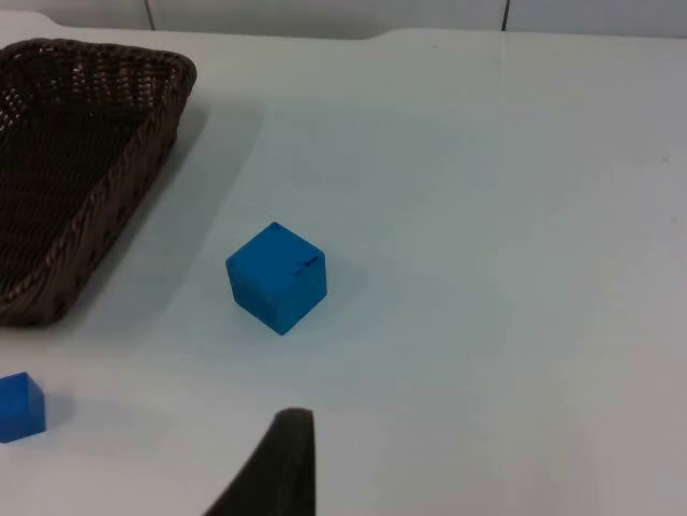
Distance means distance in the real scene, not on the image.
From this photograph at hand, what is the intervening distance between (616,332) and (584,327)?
22 mm

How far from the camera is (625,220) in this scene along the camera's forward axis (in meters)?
0.534

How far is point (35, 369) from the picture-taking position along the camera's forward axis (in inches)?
17.94

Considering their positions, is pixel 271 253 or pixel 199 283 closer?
pixel 271 253

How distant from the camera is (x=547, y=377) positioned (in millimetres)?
442

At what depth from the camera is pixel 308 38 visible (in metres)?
0.721

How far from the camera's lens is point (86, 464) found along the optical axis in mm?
410

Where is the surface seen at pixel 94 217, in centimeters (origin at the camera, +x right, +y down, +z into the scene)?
(-17.5, -4.2, 46.6)

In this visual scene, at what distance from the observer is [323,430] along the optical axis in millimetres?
420

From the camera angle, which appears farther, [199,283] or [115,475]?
[199,283]

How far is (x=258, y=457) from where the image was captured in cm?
9.6

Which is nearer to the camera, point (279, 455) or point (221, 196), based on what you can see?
point (279, 455)

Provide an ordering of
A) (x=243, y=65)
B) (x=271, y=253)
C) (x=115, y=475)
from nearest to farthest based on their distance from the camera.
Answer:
(x=115, y=475)
(x=271, y=253)
(x=243, y=65)

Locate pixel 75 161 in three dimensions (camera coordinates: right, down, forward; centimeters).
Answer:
(-23.3, -10.0, 57.6)

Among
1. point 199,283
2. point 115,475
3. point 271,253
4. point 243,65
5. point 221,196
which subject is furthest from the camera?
point 243,65

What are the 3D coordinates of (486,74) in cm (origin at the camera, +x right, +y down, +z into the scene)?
(14.7, -20.5, 67.0)

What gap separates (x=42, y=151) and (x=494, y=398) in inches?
17.39

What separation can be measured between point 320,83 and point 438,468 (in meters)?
0.419

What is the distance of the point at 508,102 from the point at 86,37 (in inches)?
18.18

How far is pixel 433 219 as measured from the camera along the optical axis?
1.770 ft

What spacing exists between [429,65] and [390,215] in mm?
225

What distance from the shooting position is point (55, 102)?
621 millimetres

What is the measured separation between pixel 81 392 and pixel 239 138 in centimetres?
28.0
